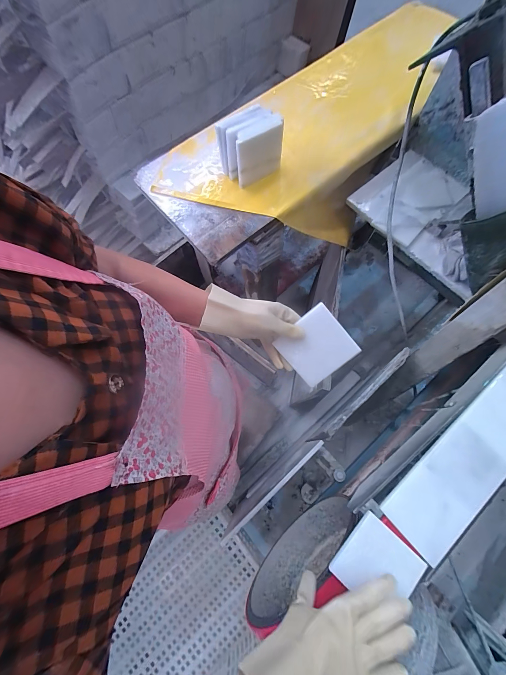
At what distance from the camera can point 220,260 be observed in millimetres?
561

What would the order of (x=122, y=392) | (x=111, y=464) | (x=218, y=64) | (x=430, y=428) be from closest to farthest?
(x=111, y=464) < (x=122, y=392) < (x=430, y=428) < (x=218, y=64)

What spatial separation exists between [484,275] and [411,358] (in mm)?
247

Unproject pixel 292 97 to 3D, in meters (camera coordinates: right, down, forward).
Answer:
(0.100, -0.605, 0.692)

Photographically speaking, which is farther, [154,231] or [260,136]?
[154,231]

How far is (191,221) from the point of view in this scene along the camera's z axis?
1.903ft

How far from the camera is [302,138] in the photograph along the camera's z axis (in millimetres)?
688

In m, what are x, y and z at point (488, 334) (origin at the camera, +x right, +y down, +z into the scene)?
(0.463, -0.006, 0.541)

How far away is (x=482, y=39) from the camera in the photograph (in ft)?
1.367

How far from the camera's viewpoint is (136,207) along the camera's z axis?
104.5cm

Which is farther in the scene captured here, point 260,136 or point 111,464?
point 260,136

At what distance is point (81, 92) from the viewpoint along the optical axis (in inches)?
30.55

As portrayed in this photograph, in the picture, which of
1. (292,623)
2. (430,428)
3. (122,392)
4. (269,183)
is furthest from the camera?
(269,183)

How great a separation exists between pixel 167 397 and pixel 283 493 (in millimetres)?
1099

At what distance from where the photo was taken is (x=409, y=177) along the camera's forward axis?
731 mm

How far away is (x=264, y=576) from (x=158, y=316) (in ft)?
2.059

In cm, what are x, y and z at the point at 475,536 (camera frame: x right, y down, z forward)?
(88.5, 79.1, 109.2)

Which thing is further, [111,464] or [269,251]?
[269,251]

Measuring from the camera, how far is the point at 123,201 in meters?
1.053

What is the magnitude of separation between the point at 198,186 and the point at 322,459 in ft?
2.417

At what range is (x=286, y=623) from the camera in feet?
1.073

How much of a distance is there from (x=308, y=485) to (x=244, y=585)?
15.49 inches

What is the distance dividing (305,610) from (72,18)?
4.084 ft
